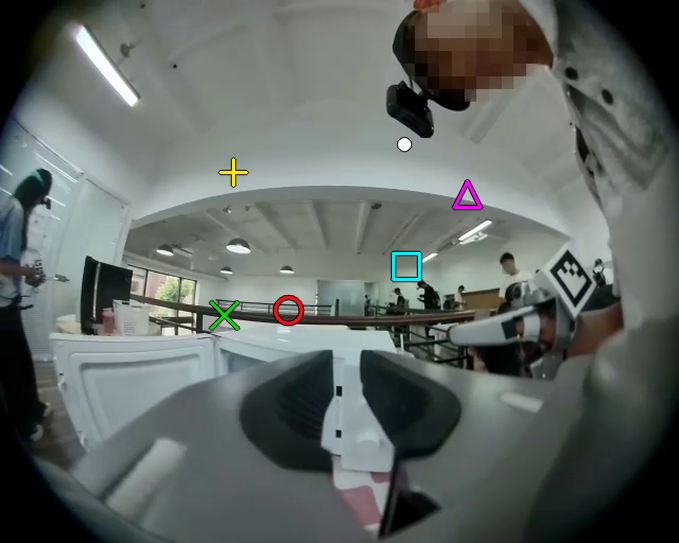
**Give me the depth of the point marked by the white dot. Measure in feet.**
around 4.9 ft

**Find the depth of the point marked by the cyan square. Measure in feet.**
around 17.5 ft

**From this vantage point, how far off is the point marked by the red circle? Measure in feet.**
around 16.8 ft

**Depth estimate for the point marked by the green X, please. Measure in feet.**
around 3.8 ft

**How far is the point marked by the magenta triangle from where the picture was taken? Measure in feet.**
around 4.5 ft

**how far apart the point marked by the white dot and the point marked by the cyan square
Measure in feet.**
around 14.2 ft

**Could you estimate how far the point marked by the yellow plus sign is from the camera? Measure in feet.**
around 4.7 ft

